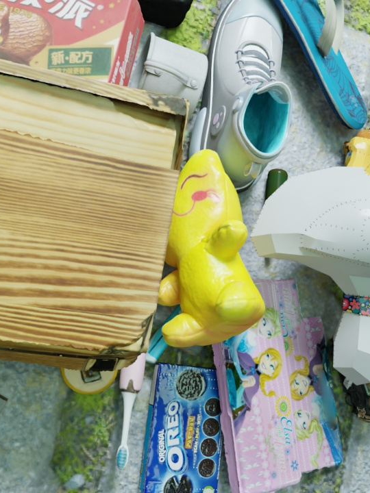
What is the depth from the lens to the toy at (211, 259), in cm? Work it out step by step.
Opposite edges: (191, 156), (232, 337)
Real span across the line of sight: about 19.0 cm
Span in the image = sqrt((232 - 191)^2 + (337 - 156)^2) = 186 px
Focal length: about 630 px
Depth = focal length * real span / span in the image = 630 * 19.0 / 186 = 64.4 cm
